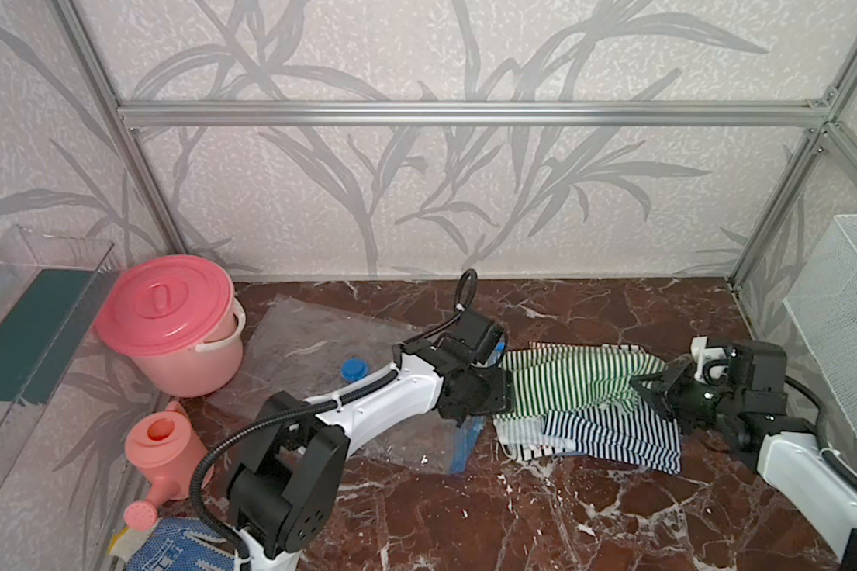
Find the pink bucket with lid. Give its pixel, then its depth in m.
(180, 321), 0.913 m
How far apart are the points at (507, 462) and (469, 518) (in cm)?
11.7
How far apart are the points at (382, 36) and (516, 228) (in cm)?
45.8
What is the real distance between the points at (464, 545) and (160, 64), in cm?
89.7
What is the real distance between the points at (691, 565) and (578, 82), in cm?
78.2
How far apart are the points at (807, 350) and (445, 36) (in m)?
0.735
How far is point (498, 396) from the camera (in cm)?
84.5
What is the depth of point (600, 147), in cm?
104.2
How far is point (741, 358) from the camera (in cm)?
70.9
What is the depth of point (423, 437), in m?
0.966
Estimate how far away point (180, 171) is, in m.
1.064
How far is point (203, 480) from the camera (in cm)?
49.0
